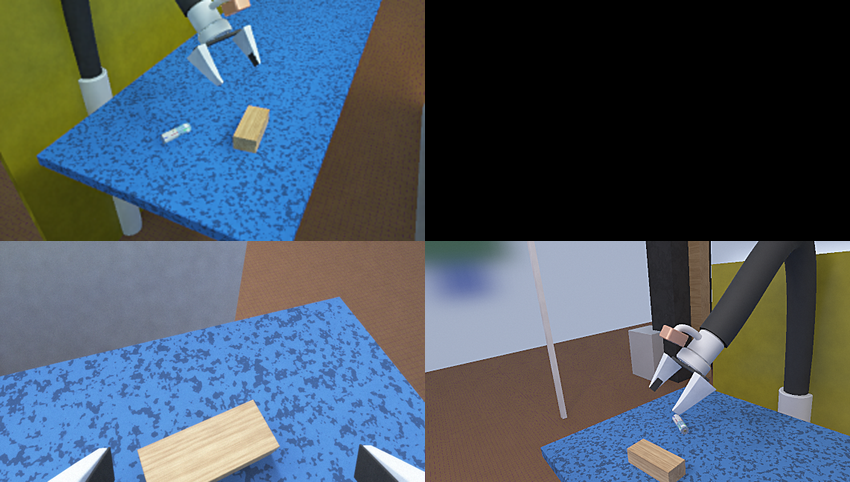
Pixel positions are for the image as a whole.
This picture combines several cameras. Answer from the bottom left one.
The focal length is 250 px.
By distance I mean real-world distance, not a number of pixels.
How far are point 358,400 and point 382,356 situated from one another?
3.15 inches

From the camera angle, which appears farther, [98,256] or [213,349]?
[98,256]

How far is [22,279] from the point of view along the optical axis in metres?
0.559

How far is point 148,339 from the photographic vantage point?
86.6 centimetres

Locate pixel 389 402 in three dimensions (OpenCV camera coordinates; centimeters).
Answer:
(20.6, 4.8, 28.7)

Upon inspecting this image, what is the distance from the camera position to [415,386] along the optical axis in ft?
3.505

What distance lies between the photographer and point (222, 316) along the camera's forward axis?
89.4 centimetres

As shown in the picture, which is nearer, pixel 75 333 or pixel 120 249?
pixel 120 249

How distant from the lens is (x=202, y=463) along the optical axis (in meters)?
0.214

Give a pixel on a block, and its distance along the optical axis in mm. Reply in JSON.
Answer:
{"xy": [210, 447], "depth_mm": 221}

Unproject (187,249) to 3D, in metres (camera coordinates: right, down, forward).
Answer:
(-0.063, -0.284, 0.624)

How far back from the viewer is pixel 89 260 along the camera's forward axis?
0.570 metres

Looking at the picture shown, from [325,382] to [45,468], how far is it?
0.315 m

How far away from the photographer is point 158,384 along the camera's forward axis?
0.291 metres

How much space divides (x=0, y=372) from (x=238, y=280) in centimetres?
80.1

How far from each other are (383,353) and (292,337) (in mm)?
119

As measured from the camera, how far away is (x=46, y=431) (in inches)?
10.20

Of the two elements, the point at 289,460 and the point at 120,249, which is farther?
the point at 120,249
